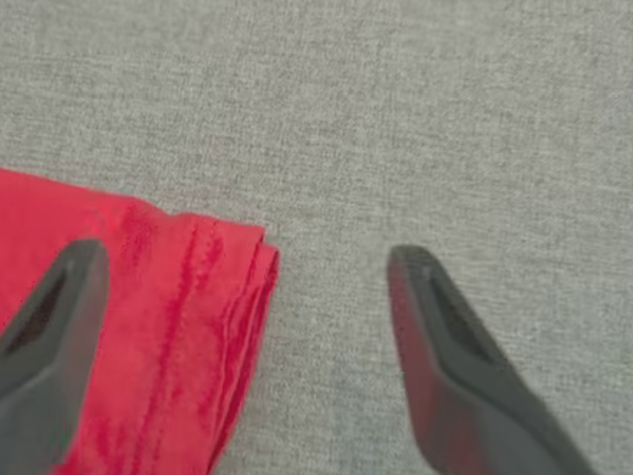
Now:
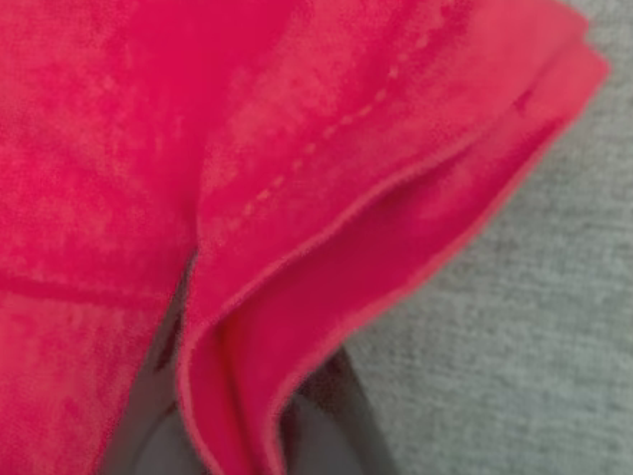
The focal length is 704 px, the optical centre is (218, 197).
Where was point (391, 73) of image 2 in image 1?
[179, 299]
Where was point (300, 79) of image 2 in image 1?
[139, 298]
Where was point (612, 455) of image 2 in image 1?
out of view
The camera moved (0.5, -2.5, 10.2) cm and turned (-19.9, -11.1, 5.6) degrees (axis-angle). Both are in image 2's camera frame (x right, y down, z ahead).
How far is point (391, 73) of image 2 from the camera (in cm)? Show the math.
Match in image 1: (179, 299)
Lens distortion: small
With the camera's turn undone = (179, 299) rotated by (19.9, 11.1, -5.6) degrees = (316, 48)
Parallax in x = 316 - 391 = -75 px
Pixels from centre = 316 - 218 = 98 px
Depth = (focal length * move right - pixels from centre * move ahead) / parallax = (704 * 0.5 - 98 * 10.2) / (-75) = (352 - 999.6) / (-75) = -647.6 / (-75) = 8.6 cm
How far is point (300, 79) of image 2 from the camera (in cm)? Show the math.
Match in image 1: (139, 298)
Lens distortion: small
With the camera's turn undone = (139, 298) rotated by (19.9, 11.1, -5.6) degrees = (275, 51)
Parallax in y = 51 - 79 = -28 px
Pixels from centre = 51 - 197 = -146 px
Depth = (focal length * move down - pixels from centre * move ahead) / parallax = (704 * (-2.5) - (-146) * 10.2) / (-28) = (-1760 - (-1489.2)) / (-28) = -270.8 / (-28) = 9.7 cm
